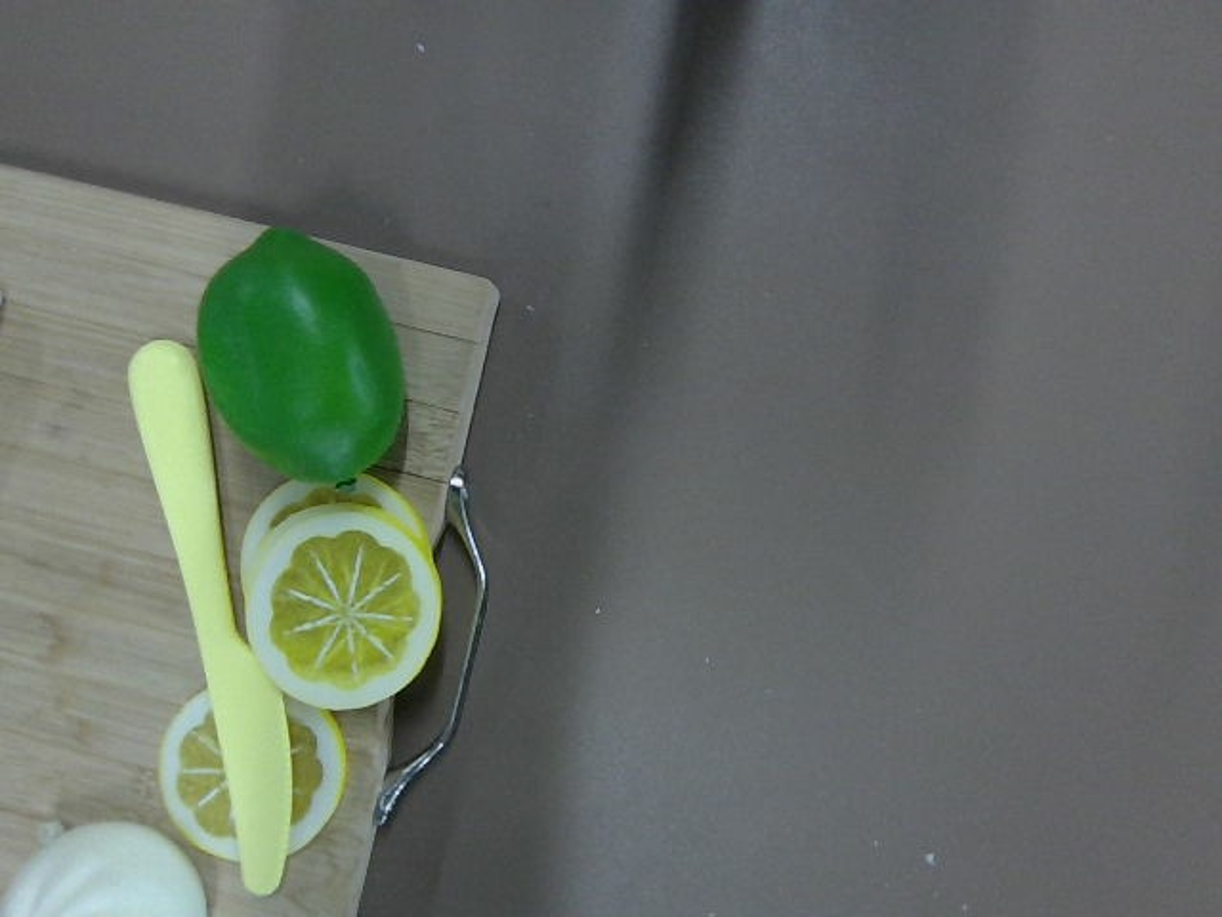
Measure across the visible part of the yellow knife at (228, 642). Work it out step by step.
True span ≈ 17.1 cm
Edge pixels: (158, 340), (282, 874)
Apparent span = √((282 - 158)² + (874 - 340)²) = 548 px
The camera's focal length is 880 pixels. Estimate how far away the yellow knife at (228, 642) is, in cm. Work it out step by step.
Depth = focal length · true span / apparent span = 880 · 17.1 / 548 = 27.5 cm
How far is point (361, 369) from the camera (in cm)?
23.8
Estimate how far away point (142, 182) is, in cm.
29.3
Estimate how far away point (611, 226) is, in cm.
28.9
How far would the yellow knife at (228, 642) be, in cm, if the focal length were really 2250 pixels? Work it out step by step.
Depth = focal length · true span / apparent span = 2250 · 17.1 / 548 = 70.2 cm
